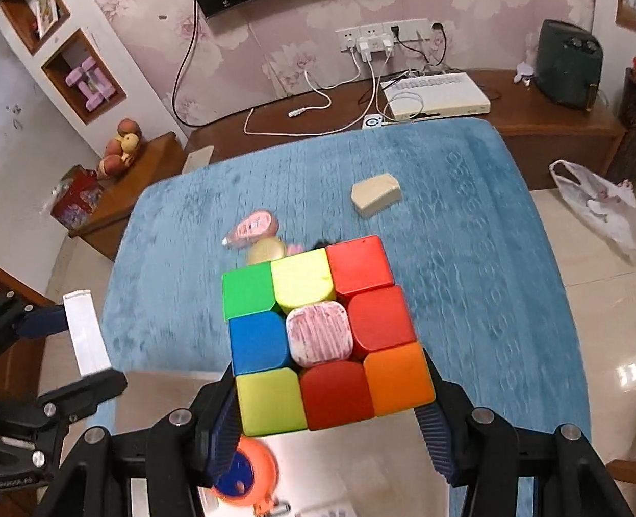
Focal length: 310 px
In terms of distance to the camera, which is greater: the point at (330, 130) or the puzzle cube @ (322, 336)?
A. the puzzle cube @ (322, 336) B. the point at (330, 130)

B

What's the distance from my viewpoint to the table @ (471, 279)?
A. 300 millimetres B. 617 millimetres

A

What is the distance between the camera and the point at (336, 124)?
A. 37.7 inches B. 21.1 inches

A

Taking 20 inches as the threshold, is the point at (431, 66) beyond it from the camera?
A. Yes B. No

A

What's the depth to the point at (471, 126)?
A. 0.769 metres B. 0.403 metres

B

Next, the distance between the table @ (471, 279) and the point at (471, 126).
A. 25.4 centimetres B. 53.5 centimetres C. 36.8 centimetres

A

